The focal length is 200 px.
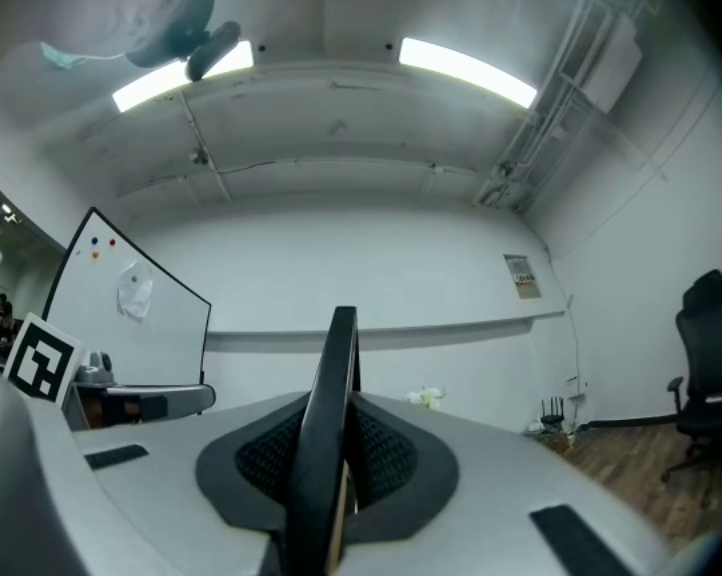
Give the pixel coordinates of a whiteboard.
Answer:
(138, 315)

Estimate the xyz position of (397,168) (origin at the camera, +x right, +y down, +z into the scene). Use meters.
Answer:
(0.413, -1.297, 2.029)

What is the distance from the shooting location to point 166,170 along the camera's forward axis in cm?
151.3

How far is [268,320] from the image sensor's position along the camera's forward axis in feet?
4.849

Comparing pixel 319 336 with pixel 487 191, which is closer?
pixel 319 336

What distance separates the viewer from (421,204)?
227.6 centimetres

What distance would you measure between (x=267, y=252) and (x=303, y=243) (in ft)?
1.154

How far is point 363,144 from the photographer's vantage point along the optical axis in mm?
1908

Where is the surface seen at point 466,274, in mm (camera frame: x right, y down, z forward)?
(1056, -143, 1931)

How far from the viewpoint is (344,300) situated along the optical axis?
1.641m

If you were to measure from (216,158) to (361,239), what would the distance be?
1.845 meters

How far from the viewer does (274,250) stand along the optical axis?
1.760m

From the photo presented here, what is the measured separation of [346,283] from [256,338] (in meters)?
0.909

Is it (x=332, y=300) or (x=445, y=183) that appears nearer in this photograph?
(x=332, y=300)

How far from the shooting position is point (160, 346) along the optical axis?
32.29 inches

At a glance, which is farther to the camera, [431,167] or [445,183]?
[445,183]

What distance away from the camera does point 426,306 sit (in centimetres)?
172.0

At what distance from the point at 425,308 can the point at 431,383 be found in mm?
644
